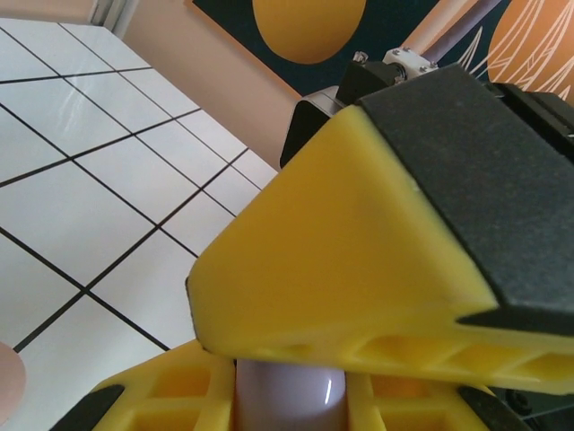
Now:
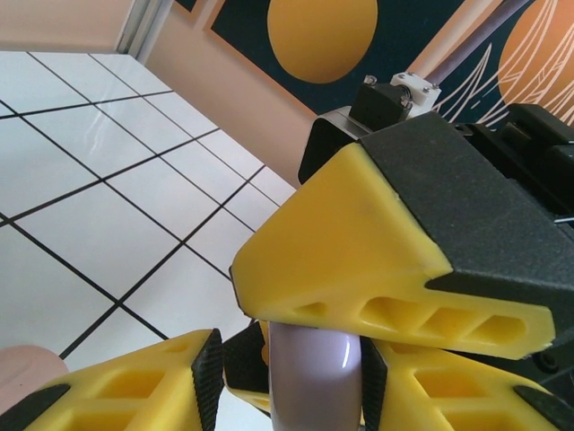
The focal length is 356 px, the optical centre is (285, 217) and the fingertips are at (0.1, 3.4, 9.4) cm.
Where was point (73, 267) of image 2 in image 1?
[34, 250]
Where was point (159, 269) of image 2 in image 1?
[131, 254]
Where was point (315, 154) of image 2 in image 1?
[297, 139]
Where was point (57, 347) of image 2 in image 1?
[12, 338]
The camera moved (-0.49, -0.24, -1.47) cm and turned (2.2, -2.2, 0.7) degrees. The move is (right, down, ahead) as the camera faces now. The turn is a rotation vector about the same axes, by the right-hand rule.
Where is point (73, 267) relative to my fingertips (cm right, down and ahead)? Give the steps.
Match in image 1: (34, 250)
Lens distortion: small
With the camera's turn undone = (34, 250) rotated by (-2.2, 2.2, -0.7) degrees = (53, 266)
Disparity in x = 53 - 73 = -20 px
Pixels from centre = 53 - 285 = -232 px
Depth = (focal length × move right - pixels from centre × move ahead) / disparity = (356 × (-0.49) - (-232) × (-1.47)) / (-20) = (-174.44 - 341.04) / (-20) = -515.48 / (-20) = 25.8 cm
Right of the camera ≈ -15.6 cm
Down from the camera ≈ 3.6 cm
From the fingertips = (right, down, depth) - fingertips = (-15.6, 3.6, 25.8) - (0.1, 3.4, 9.4) = (-15.7, 0.2, 16.4) cm
Would closing now pinch that exact spot? no
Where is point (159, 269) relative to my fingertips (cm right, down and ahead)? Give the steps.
Match in image 1: (131, 254)
Lens distortion: small
With the camera's turn undone = (131, 254) rotated by (-2.2, 2.2, -0.7) degrees = (147, 269)
Disparity in x = 147 - 159 = -12 px
Pixels from centre = 147 - 285 = -138 px
Depth = (focal length × move right - pixels from centre × move ahead) / disparity = (356 × (-0.49) - (-138) × (-1.47)) / (-12) = (-174.44 - 202.86) / (-12) = -377.3 / (-12) = 31.4 cm
Right of the camera = (x - centre x) × depth / focal length = (159 - 285) × 31.4 / 356 = -11.1 cm
Down from the camera = (y - centre y) × depth / focal length = (269 - 217) × 31.4 / 356 = 4.6 cm
From the fingertips = (right, down, depth) - fingertips = (-11.1, 4.6, 31.4) - (0.1, 3.4, 9.4) = (-11.2, 1.2, 22.0) cm
Would closing now pinch that exact spot? no
